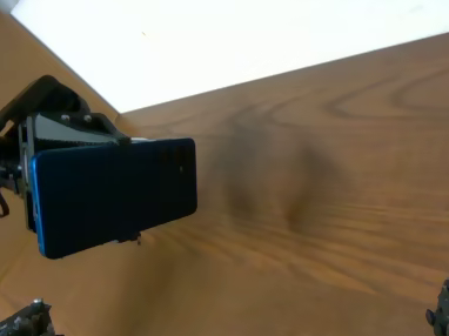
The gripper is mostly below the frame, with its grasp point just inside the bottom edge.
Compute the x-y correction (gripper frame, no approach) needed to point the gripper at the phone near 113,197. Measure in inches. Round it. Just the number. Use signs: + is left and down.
[4, 2]
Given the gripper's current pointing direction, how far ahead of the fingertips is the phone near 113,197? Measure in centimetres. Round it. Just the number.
19
